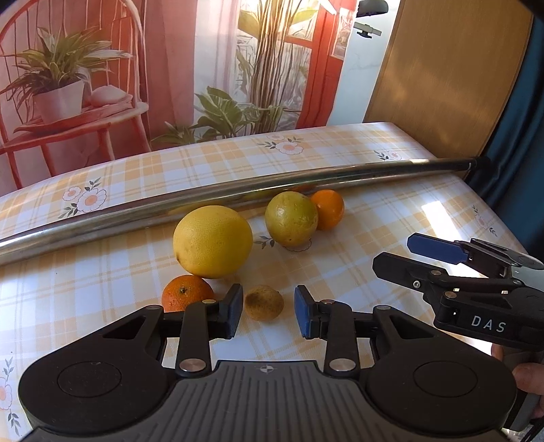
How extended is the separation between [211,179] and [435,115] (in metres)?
0.54

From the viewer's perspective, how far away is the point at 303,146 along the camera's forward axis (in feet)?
1.18

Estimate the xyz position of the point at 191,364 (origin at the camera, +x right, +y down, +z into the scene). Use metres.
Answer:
(-0.020, 0.037, 0.060)

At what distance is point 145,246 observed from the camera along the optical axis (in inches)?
8.17

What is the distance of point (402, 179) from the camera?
0.33m

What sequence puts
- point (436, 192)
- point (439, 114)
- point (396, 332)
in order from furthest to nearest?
point (439, 114), point (436, 192), point (396, 332)

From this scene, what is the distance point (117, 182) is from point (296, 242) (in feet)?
0.72

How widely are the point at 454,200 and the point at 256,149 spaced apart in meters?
0.33

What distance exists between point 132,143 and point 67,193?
1.232 feet

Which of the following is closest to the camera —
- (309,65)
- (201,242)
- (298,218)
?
(201,242)

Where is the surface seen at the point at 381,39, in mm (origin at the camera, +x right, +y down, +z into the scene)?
(407, -669, 639)

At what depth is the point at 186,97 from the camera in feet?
1.75

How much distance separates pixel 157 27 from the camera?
371 millimetres

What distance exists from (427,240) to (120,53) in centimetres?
62.8

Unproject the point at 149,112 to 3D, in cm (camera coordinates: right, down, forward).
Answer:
(-28.6, -28.4, 52.4)

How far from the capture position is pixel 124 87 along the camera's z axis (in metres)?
0.45

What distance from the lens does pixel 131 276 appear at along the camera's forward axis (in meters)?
0.19

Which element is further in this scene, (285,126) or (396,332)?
(285,126)

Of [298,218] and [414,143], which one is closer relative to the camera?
[298,218]

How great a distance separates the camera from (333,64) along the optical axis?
0.56 metres

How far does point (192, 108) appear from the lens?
0.56 meters

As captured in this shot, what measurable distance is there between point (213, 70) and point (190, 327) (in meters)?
0.59

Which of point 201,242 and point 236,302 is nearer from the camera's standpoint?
point 236,302
